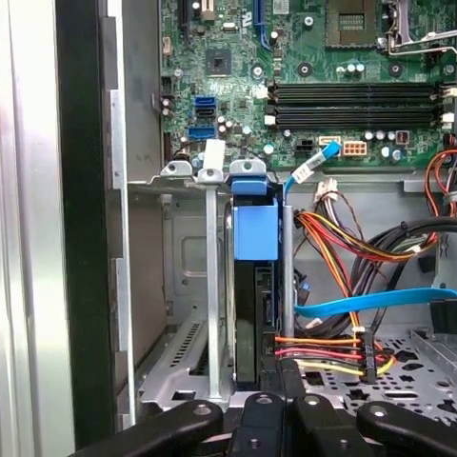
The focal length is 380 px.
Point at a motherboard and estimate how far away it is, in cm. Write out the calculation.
Location: (281, 78)
Edges: (162, 85), (449, 85)
Size in pixels = 449 - 162 = 287 px
True size ≈ 23.4 cm
Depth = focal length * true size / size in pixels = 380 * 23.4 / 287 = 31.0 cm
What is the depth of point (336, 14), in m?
0.309
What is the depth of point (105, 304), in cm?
17.1
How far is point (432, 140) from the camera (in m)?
0.315
